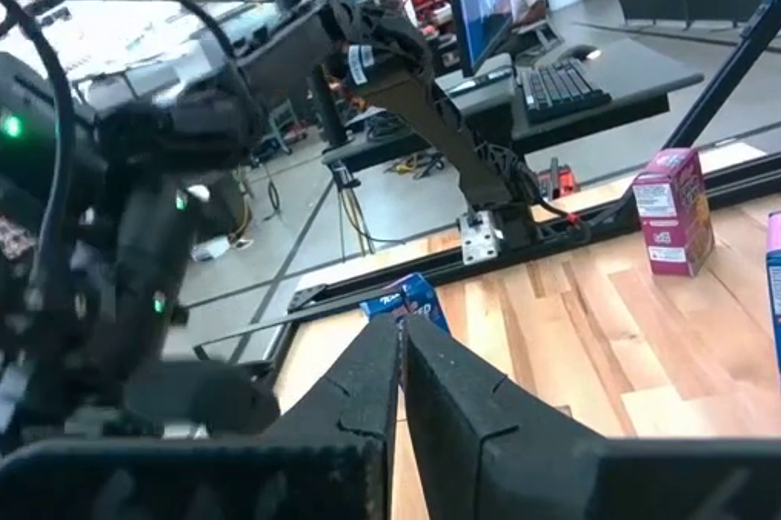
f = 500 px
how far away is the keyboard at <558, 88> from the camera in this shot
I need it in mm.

1110

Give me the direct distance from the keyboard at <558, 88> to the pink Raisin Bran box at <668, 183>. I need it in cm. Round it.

68

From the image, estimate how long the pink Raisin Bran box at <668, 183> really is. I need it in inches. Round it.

5

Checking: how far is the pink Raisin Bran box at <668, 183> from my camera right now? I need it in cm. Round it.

51

